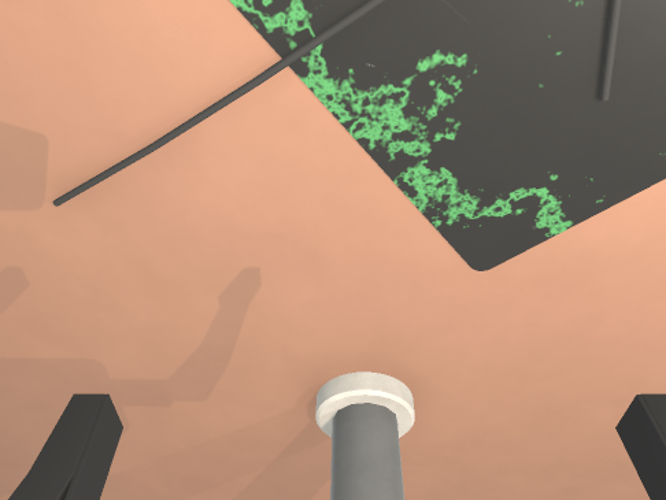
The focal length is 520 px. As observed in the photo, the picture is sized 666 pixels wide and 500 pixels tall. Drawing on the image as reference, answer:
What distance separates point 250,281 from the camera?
0.391m

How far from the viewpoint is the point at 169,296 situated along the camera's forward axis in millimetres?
403

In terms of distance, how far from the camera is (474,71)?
0.930 ft

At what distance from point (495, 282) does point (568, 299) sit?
5.9 cm

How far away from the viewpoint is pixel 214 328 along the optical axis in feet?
1.397

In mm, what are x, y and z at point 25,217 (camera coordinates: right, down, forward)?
(-214, -23, 355)

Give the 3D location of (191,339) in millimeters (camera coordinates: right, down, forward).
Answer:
(-120, 75, 436)

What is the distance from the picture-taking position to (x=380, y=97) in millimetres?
294

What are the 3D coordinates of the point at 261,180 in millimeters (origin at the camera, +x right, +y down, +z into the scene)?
(-46, -45, 332)

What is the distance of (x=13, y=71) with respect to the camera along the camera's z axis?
0.289 meters

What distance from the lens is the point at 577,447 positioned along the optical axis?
1.740 feet

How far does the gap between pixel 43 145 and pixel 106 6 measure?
0.338 ft

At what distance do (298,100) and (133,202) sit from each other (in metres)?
0.135

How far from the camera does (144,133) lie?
0.312 meters

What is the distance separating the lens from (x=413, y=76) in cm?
28.5
